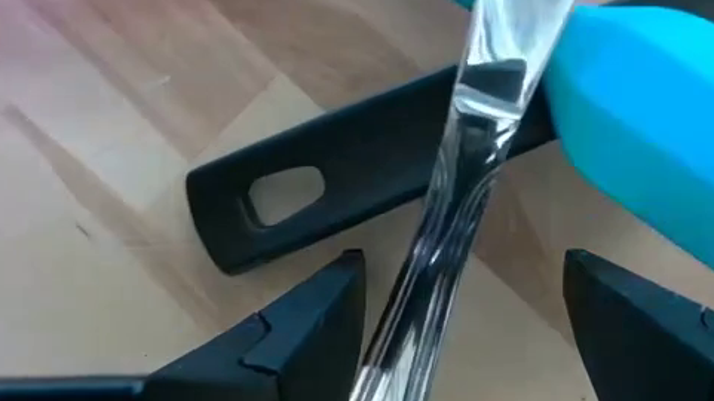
**Question:** Let me know the depth of the shiny metal utensil seen at (469, 152). Answer in a sentence.
**Answer:** From where the picture was taken, the shiny metal utensil seen at (469, 152) is about 4 in away.

**Question:** Would you say the end effector should go up or down, in its camera view, to point directly at the shiny metal utensil seen at (469, 152)? Answer in a sentence.
**Answer:** Judging by the wrist camera, the tool tip reaches alignment with the shiny metal utensil seen at (469, 152) by moving up.

